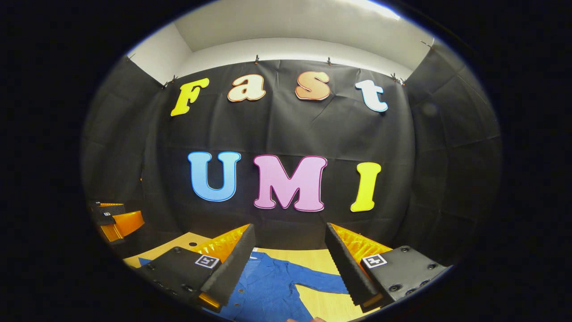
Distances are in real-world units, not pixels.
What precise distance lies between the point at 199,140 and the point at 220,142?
0.16m

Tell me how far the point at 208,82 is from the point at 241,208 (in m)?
0.95

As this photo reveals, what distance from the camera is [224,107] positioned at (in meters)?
0.71

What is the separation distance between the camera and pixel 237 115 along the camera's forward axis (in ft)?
2.32

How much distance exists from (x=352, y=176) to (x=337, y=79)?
0.65 metres

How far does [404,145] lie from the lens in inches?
25.63

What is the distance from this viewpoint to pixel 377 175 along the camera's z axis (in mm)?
661

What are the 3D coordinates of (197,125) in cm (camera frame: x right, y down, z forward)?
(-54.3, -26.7, 70.8)

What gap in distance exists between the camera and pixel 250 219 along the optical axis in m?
0.70

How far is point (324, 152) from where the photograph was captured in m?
0.68

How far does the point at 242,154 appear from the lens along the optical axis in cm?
70.5

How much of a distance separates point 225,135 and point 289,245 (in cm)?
78.2

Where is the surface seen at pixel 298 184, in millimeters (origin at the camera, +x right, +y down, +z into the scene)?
(54, 106, 677)

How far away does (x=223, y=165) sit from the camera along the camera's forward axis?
0.70 meters

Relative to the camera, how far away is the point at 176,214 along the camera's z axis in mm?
717

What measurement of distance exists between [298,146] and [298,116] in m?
0.18

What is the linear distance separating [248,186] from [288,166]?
23.8 centimetres

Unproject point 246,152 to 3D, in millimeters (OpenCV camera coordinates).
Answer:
(-207, -69, 704)
